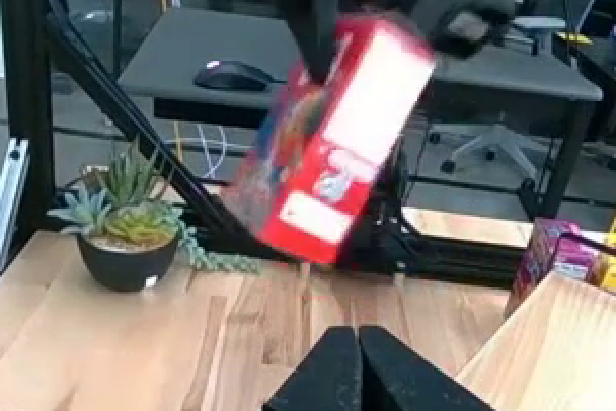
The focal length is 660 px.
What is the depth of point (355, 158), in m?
0.331
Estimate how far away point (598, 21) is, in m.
3.544
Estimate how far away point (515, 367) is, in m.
0.408
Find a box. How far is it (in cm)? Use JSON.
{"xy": [294, 197], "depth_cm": 32.8}
